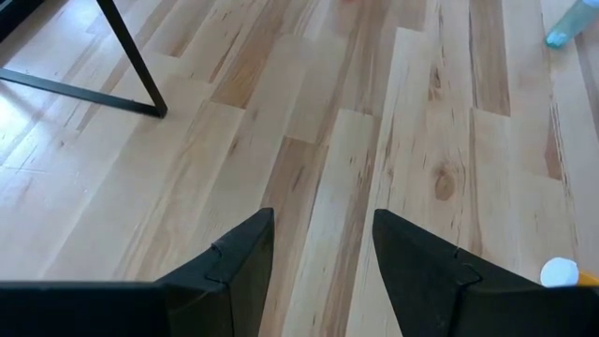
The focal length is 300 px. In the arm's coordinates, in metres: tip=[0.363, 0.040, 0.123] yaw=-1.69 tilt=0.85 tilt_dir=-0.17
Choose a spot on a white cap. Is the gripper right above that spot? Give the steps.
White cap: pixel (560, 268)
Where the gripper would land: (306, 283)
Offset right in the image ≈ 0.191 m
Offset up in the image ≈ 0.009 m
Image right, in the arm's axes = (cos(yaw), sin(yaw)) = (cos(-1.69), sin(-1.69)) = (-0.119, -0.993)
Image up, in the arm's axes = (-sin(yaw), cos(yaw)) = (0.993, -0.119)
Move = offset right · image right + offset up · image up = 0.191 · (-0.119, -0.993) + 0.009 · (0.993, -0.119) = (-0.014, -0.191) m
Goal = tip + move = (0.363, 0.040) + (-0.014, -0.191) = (0.349, -0.151) m
Distance to move = √((-0.014)² + (-0.191)²) = 0.192 m
Lined up (within 0.02 m)? 0.192 ≥ 0.02, so no
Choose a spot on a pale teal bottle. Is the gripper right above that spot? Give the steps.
Pale teal bottle: pixel (581, 15)
Where the gripper would land: (306, 283)
Offset right in the image ≈ 0.301 m
Offset up in the image ≈ 0.272 m
Image right, in the arm's axes = (cos(yaw), sin(yaw)) = (cos(-1.69), sin(-1.69)) = (-0.119, -0.993)
Image up, in the arm's axes = (-sin(yaw), cos(yaw)) = (0.993, -0.119)
Move = offset right · image right + offset up · image up = 0.301 · (-0.119, -0.993) + 0.272 · (0.993, -0.119) = (0.234, -0.331) m
Goal = tip + move = (0.363, 0.040) + (0.234, -0.331) = (0.597, -0.291) m
Distance to move = √(0.234² + (-0.331)²) = 0.405 m
Lined up (within 0.02 m)? 0.405 ≥ 0.02, so no
